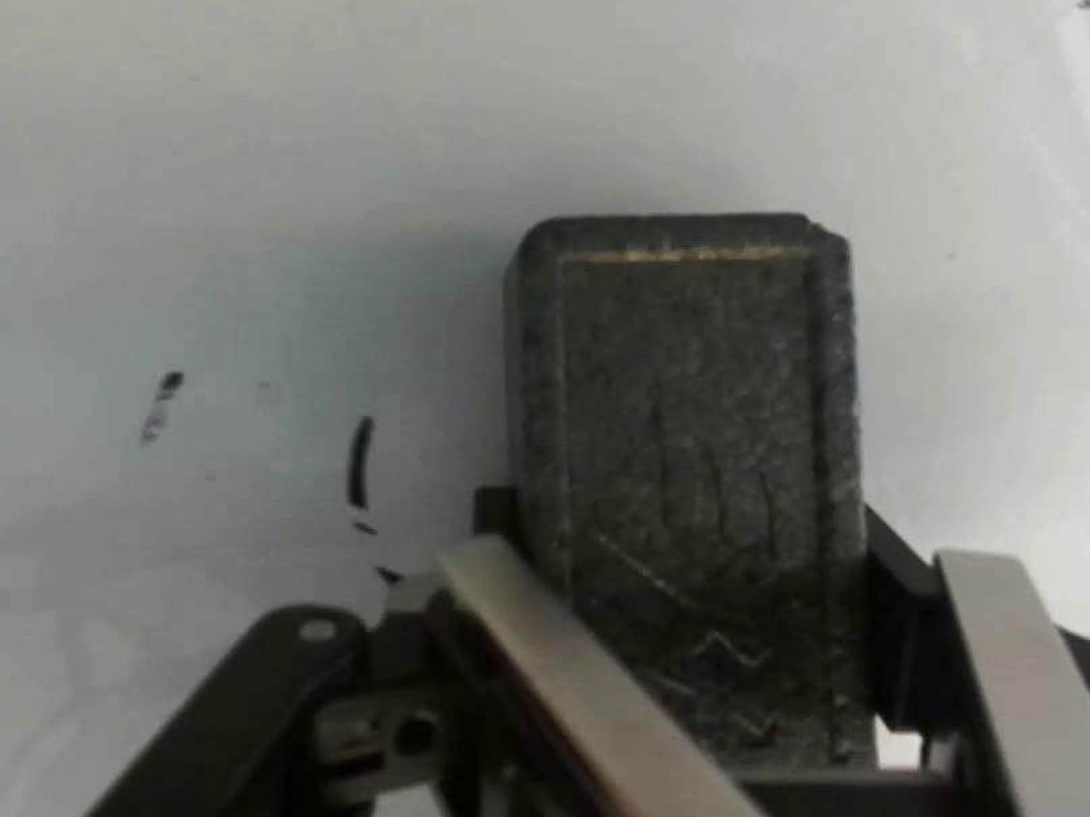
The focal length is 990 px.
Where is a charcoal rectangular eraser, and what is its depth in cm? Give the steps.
Position in the image: (681, 349)
Edges: (520, 500), (859, 483)
Size in pixels = sqrt((859 - 520)^2 + (500 - 483)^2) = 339 px
Physical size: about 4.8 cm
Distance from the camera = focal length * physical size / size in pixels = 990 * 4.8 / 339 = 14.0 cm
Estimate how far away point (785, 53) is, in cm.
18.1
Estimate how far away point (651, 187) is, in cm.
17.7
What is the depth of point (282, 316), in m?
0.170
